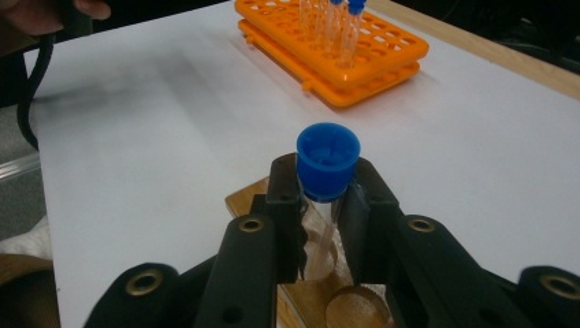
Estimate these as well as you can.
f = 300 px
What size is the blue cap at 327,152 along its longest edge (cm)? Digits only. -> 2.2
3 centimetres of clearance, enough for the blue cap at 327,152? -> Yes
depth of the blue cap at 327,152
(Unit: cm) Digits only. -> 8.6
